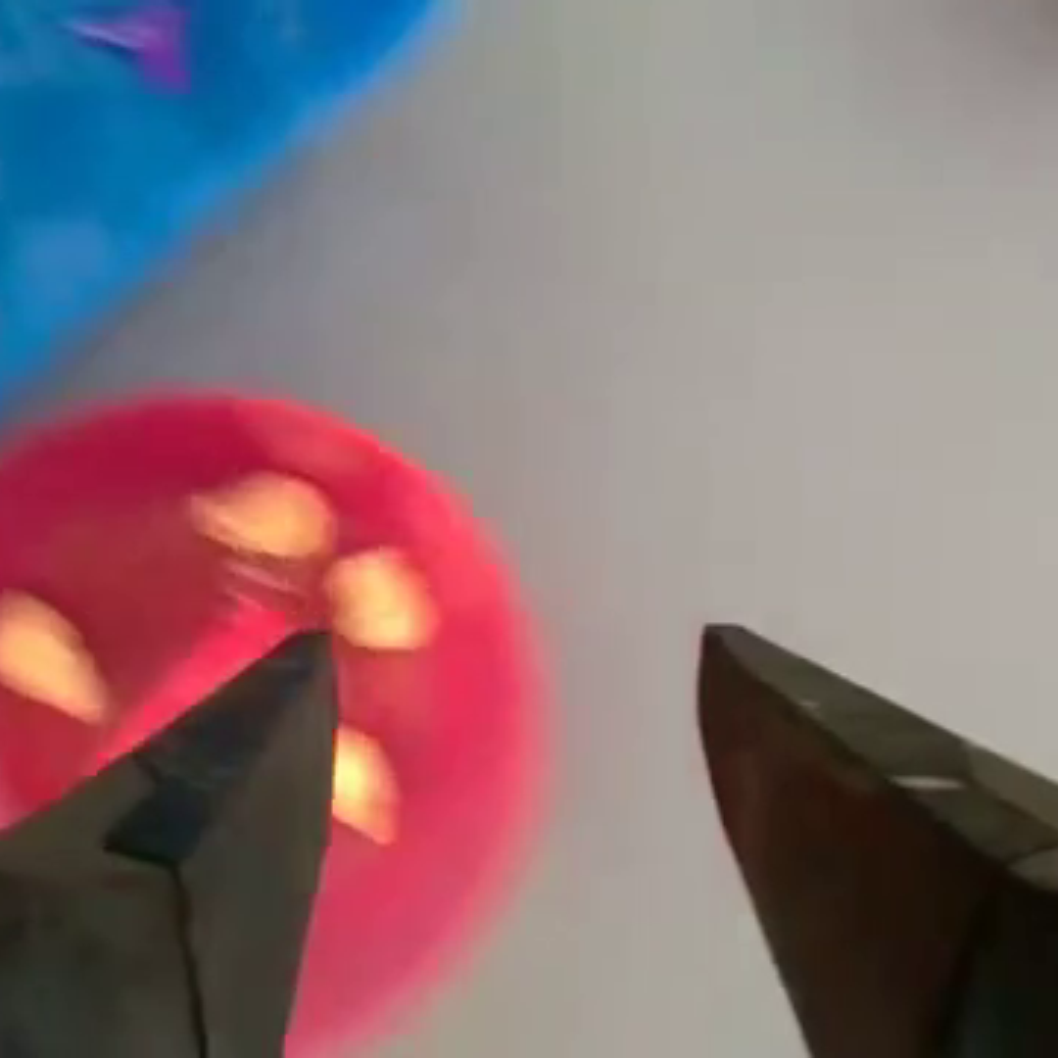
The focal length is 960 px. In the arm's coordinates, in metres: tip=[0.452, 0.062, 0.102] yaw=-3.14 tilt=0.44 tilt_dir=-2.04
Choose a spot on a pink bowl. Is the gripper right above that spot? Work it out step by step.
Pink bowl: at (57, 527)
Going straight down, the gripper lands at: (377, 630)
Error right in the image ≈ -0.064 m
Error up in the image ≈ 0.021 m
Image right, in the arm's axes = (cos(yaw), sin(yaw)) = (cos(-3.14), sin(-3.14)) = (-1.000, -0.002)
Image up, in the arm's axes = (-sin(yaw), cos(yaw)) = (0.002, -1.000)
Move = error right × image right + error up × image up = -0.064 × (-1.000, -0.002) + 0.021 × (0.002, -1.000) = (0.064, -0.021) m
Target = tip + move = (0.452, 0.062) + (0.064, -0.021) = (0.516, 0.041) m
Distance to move = √(0.064² + (-0.021)²) = 0.067 m
Lined up (within 0.02 m)? 0.067 ≥ 0.02, so no
